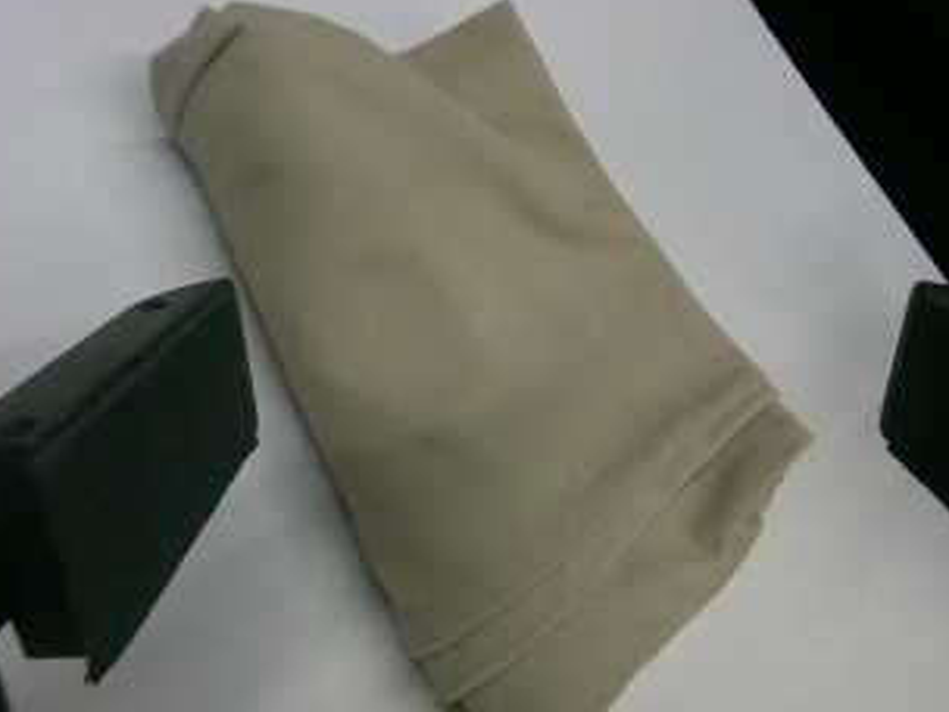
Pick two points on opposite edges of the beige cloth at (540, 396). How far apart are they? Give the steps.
Actual size ≈ 15.4 cm
Opposite edges: (379, 51), (658, 648)
Apparent size = √((658 - 379)² + (648 - 51)²) = 659 px
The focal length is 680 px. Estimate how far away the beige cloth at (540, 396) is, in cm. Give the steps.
Distance = focal length × actual size / apparent size = 680 × 15.4 / 659 = 15.9 cm
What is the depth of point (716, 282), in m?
0.289
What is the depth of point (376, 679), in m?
0.137
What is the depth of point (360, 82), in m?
0.161
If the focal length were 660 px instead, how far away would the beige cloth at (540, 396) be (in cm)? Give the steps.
Distance = focal length × actual size / apparent size = 660 × 15.4 / 659 = 15.4 cm
